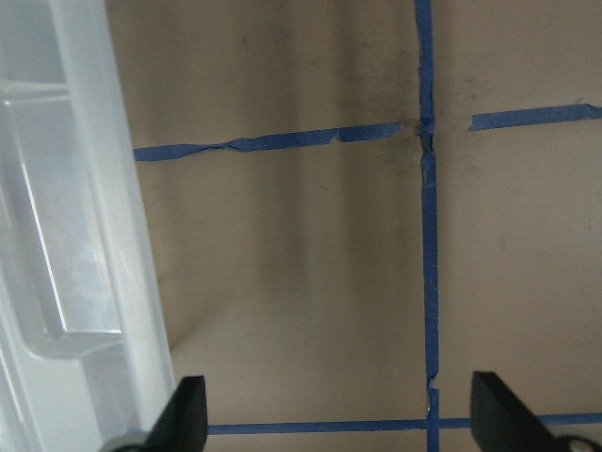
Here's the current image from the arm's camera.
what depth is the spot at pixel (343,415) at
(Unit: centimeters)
Roughly 36.1 centimeters from the viewpoint.
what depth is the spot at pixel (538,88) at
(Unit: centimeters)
Roughly 27.6 centimeters from the viewpoint.
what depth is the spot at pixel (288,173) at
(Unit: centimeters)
Roughly 30.5 centimeters from the viewpoint.
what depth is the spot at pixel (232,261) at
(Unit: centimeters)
Roughly 32.8 centimeters from the viewpoint.
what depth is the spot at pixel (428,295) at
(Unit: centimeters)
Roughly 32.4 centimeters from the viewpoint.
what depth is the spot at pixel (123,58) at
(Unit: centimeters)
Roughly 29.1 centimeters from the viewpoint.
